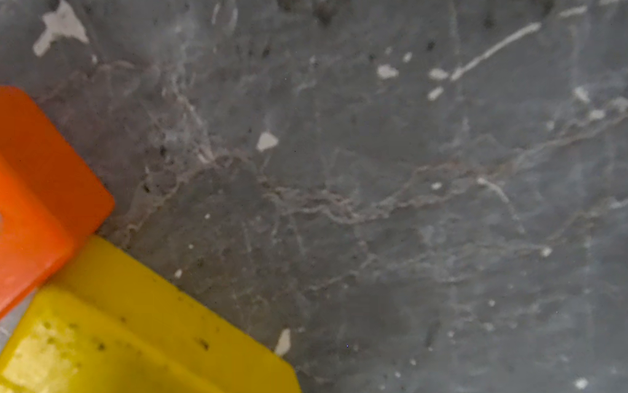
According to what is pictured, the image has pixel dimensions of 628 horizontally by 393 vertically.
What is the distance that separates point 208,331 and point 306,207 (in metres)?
0.033

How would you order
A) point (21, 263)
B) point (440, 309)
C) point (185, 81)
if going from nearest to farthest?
1. point (21, 263)
2. point (185, 81)
3. point (440, 309)

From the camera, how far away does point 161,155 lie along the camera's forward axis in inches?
3.27

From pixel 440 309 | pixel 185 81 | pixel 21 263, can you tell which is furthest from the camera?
pixel 440 309

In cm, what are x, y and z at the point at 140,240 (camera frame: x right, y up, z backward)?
(-3.9, -0.9, -8.6)

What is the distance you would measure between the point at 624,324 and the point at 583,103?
0.052 meters

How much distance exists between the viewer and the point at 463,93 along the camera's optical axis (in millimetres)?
95

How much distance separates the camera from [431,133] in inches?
3.76

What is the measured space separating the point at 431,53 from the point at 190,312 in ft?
0.226

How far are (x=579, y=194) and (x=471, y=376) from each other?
4.5 centimetres

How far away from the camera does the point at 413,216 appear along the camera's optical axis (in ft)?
0.324

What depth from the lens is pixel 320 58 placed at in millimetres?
87

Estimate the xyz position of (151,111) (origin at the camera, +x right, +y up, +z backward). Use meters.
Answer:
(-0.033, 0.016, -0.081)

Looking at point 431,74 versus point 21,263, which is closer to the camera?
point 21,263

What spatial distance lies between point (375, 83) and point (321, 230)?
30 millimetres

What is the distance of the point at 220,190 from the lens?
0.287 ft

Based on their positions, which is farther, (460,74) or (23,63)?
(460,74)

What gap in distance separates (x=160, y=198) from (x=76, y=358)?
36 millimetres

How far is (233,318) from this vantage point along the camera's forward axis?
94mm

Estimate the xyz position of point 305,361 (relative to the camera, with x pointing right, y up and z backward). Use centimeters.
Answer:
(-0.3, -3.8, -10.1)

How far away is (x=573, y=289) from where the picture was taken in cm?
11.2

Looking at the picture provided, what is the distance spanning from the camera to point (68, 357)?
0.059 meters

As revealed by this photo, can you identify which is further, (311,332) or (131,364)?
(311,332)
